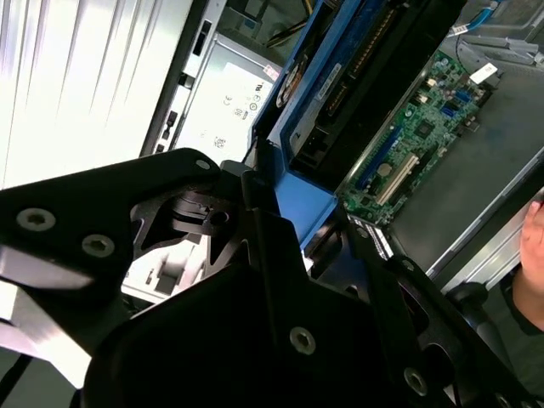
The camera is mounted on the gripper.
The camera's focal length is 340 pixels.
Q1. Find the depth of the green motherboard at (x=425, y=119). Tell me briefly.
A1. From the viewpoint of this photo, the green motherboard at (x=425, y=119) is 44.6 cm away.

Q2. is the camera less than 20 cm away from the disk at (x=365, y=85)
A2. yes

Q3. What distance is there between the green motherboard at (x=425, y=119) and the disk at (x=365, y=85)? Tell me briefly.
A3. The distance separating the green motherboard at (x=425, y=119) and the disk at (x=365, y=85) is roughly 37.9 cm.

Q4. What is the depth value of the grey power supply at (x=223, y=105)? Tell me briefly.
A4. The distance between the lens and the grey power supply at (x=223, y=105) is 29.8 cm.

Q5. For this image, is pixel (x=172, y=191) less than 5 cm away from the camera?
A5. no

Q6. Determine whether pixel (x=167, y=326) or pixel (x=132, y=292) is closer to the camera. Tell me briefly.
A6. Weighing pixel (x=167, y=326) against pixel (x=132, y=292) for camera distance, the nearer is pixel (x=167, y=326).

